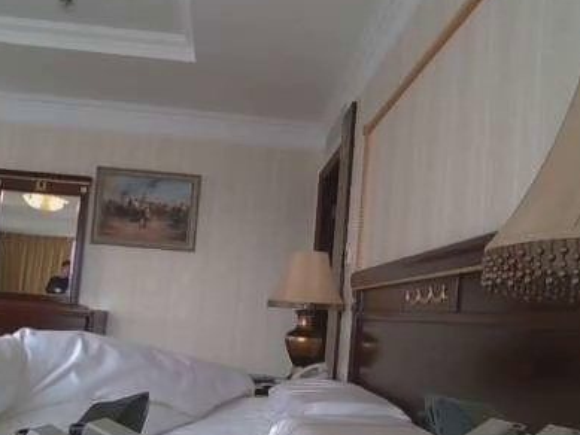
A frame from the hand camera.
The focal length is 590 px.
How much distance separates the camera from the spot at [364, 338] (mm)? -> 2548mm
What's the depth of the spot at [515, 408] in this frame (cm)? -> 121.9cm
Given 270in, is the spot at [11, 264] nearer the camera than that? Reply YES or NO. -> YES
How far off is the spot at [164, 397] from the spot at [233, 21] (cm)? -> 220.1cm
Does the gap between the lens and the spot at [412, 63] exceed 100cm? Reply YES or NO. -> YES
